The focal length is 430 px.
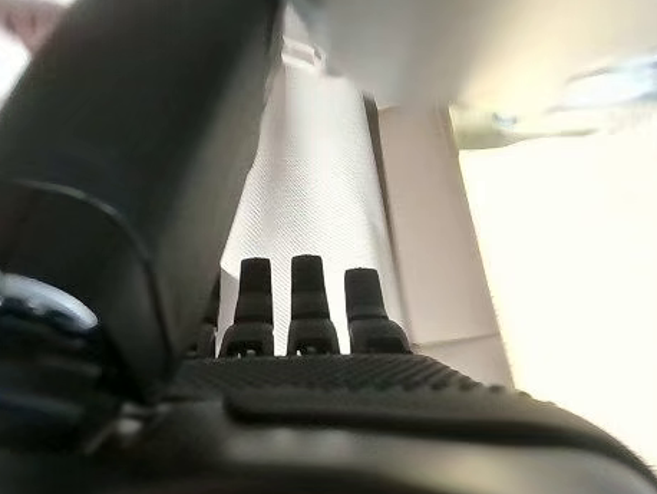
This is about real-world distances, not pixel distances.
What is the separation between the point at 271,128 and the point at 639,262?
20.25 inches

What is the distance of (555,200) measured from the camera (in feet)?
2.045

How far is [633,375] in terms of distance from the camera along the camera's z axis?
626 mm

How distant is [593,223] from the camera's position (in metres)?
0.612

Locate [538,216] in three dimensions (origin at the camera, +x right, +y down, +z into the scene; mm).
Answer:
(271, -41, 632)

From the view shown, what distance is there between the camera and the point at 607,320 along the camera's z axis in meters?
0.625

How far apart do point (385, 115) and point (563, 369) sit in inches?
17.81

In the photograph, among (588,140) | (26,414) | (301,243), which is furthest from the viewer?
(588,140)

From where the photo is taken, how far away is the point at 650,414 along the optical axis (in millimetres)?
627

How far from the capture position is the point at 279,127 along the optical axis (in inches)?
12.71

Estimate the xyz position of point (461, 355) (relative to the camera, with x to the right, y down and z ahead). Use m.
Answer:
(0.128, 0.107, 0.459)

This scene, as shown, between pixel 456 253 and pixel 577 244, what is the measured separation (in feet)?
0.830

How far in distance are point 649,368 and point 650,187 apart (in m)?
0.226

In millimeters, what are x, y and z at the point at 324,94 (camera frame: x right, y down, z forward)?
(-4, -122, 349)

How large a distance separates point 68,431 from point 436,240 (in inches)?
16.59

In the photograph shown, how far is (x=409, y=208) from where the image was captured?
16.97 inches

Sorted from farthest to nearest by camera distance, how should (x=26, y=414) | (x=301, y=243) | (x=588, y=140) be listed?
1. (x=588, y=140)
2. (x=301, y=243)
3. (x=26, y=414)

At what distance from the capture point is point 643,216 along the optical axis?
0.594m

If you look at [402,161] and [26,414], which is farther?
[402,161]

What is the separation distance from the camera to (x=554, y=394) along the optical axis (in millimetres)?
660

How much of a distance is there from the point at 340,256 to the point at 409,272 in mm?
109

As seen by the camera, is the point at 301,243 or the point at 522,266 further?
the point at 522,266
